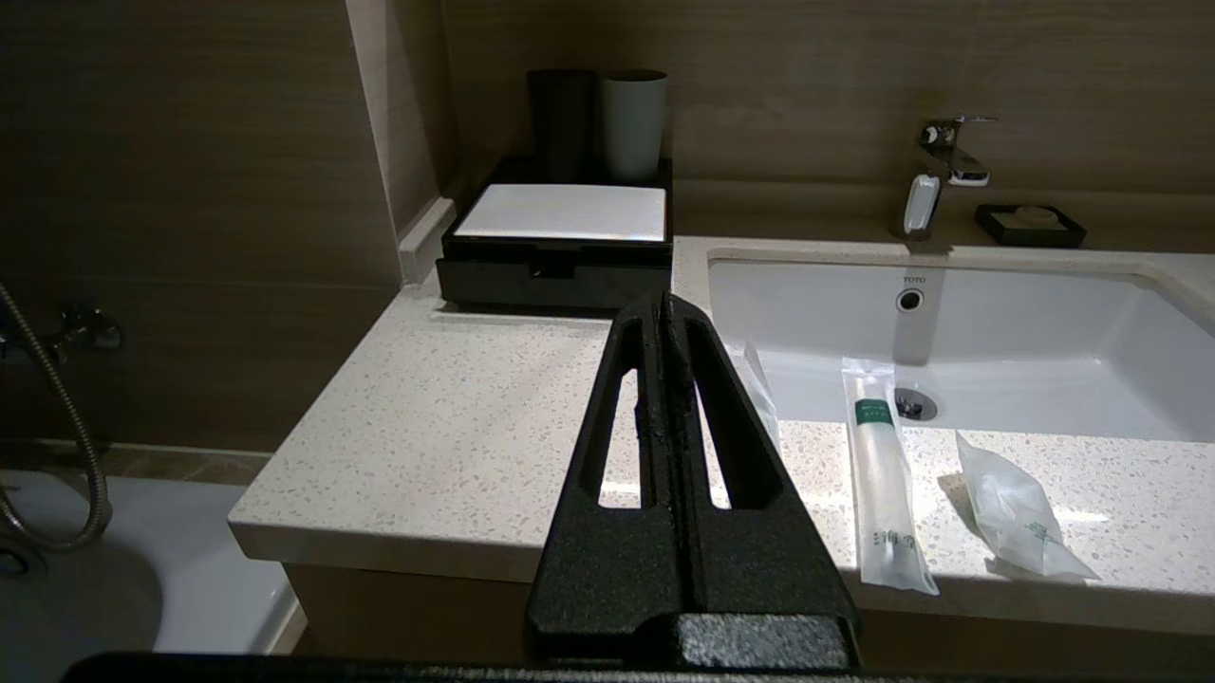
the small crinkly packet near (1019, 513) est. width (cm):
4.4
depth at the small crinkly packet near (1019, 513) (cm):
35.1
